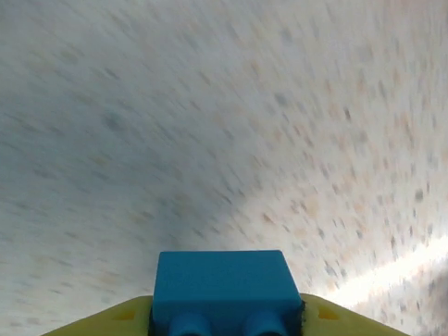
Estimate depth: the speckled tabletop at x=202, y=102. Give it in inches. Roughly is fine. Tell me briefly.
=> Roughly 6 in.
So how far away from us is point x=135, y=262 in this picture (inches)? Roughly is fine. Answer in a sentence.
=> Point x=135, y=262 sits about 6 in away.
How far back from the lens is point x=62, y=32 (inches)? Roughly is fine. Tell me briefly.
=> Approximately 6 in.
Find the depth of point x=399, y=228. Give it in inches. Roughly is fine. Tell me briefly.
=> About 6 in from the camera.
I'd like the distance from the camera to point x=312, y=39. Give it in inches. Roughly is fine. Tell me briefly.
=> Close to 6 in.
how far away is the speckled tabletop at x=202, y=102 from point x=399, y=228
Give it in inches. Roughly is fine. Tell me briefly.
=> Approximately 4 in.
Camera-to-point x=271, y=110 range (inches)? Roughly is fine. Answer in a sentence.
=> That's 6 in.
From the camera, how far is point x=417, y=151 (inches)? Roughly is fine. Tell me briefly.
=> Roughly 6 in.
